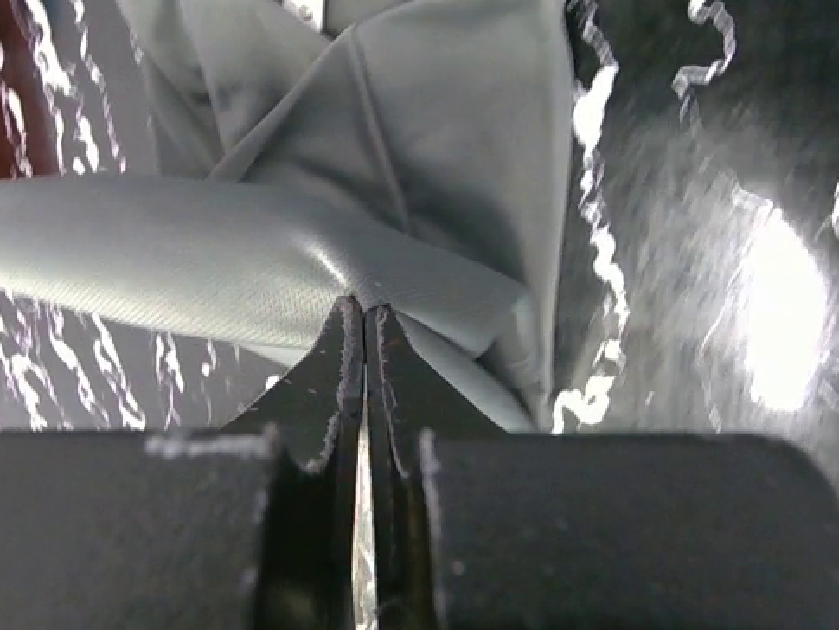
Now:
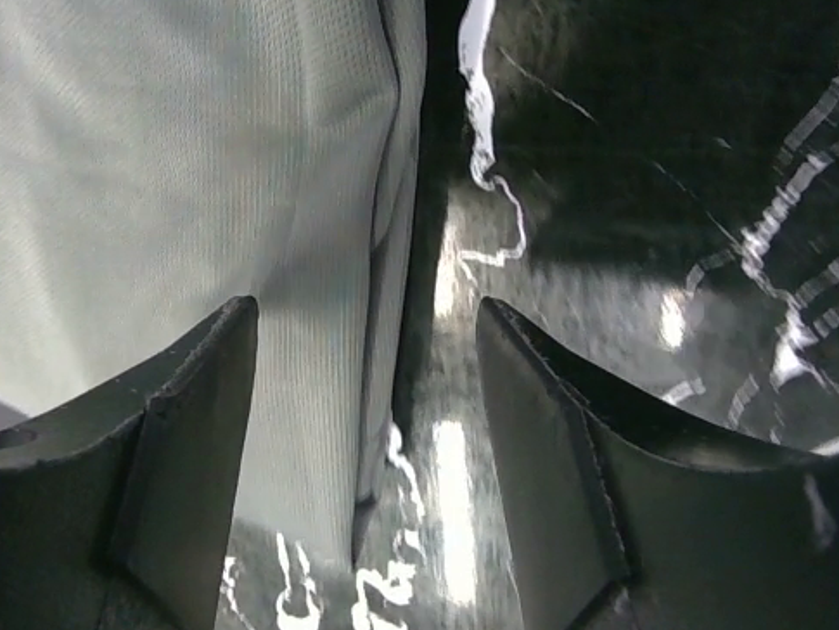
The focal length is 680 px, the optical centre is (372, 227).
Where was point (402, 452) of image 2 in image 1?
[612, 264]
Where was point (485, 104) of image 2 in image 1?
out of view
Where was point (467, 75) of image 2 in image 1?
out of view
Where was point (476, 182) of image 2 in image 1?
[695, 13]
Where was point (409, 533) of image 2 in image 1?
[611, 345]
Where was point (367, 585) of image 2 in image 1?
[565, 409]
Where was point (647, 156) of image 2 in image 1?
out of view
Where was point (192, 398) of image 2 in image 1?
on the gripper
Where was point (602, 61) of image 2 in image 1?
out of view
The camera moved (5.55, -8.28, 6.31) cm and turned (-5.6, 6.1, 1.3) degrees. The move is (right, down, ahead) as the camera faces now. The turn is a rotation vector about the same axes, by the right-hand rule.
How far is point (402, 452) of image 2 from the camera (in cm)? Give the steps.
Same point in image 1: (612, 264)
Lens distortion: small
With the camera's turn undone = (612, 264) rotated by (5.6, -6.1, -1.3) degrees = (533, 193)
Parallax in y = 193 − 452 = -259 px
Pixels from centre = 193 − 227 = -34 px
Depth = (focal length × move down − pixels from centre × move ahead) / parallax = (680 × (-8.28) − (-34) × 6.31) / (-259) = (-5630.4 − (-214.54)) / (-259) = -5415.86 / (-259) = 20.9 cm
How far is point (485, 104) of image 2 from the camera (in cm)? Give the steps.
Same point in image 1: out of view, so can't triangulate
Depth ≈ 14.9 cm
